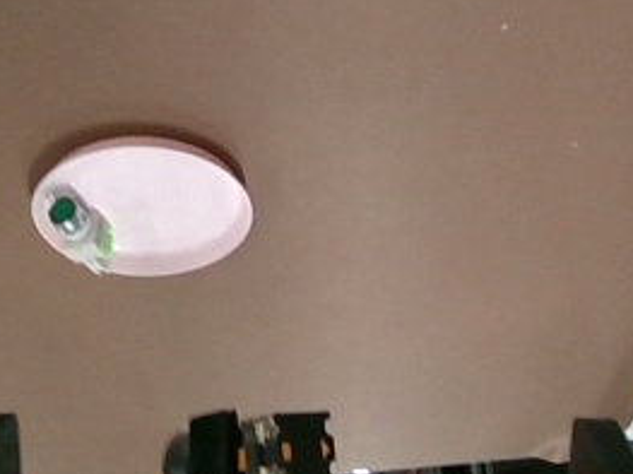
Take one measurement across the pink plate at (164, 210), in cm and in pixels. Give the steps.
Actual span ≈ 18.2 cm
Opposite edges: (32, 208), (251, 208)
Span in pixels = 251 − 32 = 219 px
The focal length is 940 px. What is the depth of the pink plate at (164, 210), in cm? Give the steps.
Depth = focal length × actual span / span in pixels = 940 × 18.2 / 219 = 78.1 cm
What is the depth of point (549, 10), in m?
0.690
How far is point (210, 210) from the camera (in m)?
0.810
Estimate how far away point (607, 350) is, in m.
1.117
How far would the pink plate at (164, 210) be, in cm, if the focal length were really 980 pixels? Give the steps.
Depth = focal length × actual span / span in pixels = 980 × 18.2 / 219 = 81.4 cm
